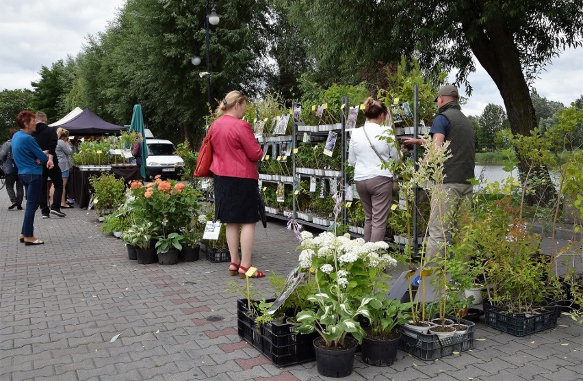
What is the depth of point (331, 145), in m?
7.266
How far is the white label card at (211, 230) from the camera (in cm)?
627.3
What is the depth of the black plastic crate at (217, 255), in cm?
662.9
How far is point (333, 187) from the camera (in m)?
7.605
